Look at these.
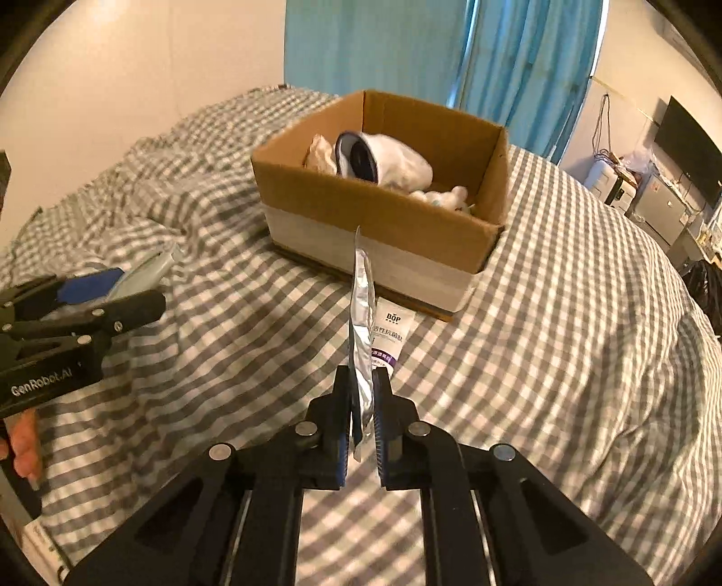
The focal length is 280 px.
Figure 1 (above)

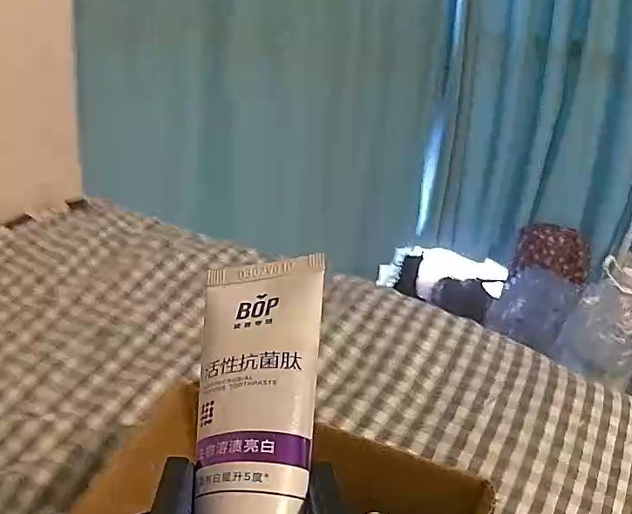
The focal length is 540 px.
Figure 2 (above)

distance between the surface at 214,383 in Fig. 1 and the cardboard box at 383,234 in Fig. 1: 0.159 meters
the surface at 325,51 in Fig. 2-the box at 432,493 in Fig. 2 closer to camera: the box at 432,493 in Fig. 2
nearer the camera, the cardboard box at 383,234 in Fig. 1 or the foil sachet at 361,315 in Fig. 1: the foil sachet
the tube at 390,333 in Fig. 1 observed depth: 0.207 meters
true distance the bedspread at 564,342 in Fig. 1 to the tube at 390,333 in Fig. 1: 0.165 meters
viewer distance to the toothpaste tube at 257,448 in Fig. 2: 0.106 meters
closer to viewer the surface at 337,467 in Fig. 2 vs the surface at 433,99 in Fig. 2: the surface at 337,467 in Fig. 2
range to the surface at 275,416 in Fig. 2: 0.110 meters
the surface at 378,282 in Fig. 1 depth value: 0.219 meters
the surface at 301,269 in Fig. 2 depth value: 0.130 meters
